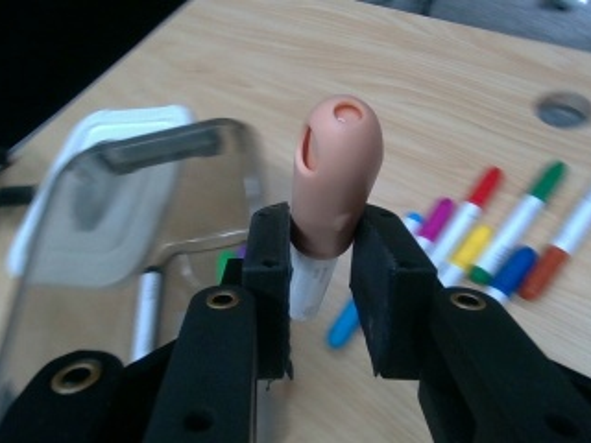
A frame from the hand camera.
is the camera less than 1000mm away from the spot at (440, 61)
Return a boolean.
True
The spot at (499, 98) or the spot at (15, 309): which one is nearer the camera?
The spot at (15, 309).
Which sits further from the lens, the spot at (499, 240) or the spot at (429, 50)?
The spot at (429, 50).
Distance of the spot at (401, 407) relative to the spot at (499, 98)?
316mm.
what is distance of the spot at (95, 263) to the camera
400mm.
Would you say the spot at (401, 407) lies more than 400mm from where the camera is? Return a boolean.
False
